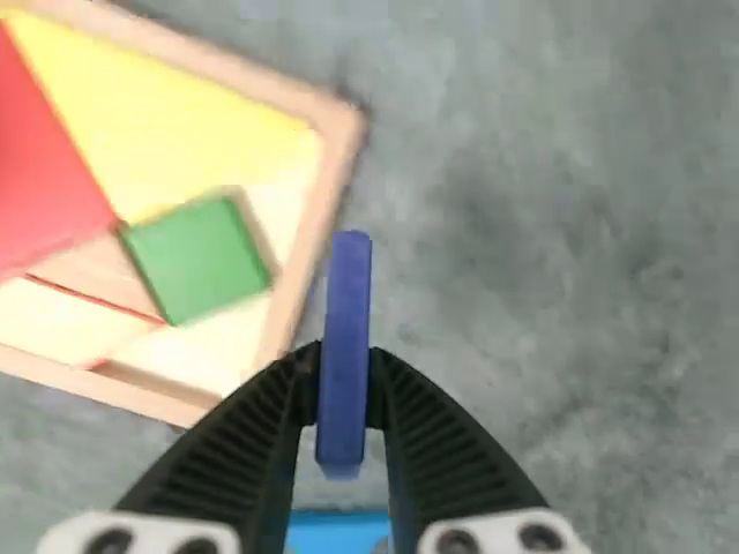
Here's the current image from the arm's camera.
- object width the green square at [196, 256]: 4 cm
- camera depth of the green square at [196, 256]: 17 cm
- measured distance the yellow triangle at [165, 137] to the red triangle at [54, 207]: 4 cm
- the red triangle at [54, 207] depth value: 17 cm
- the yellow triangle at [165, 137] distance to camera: 17 cm
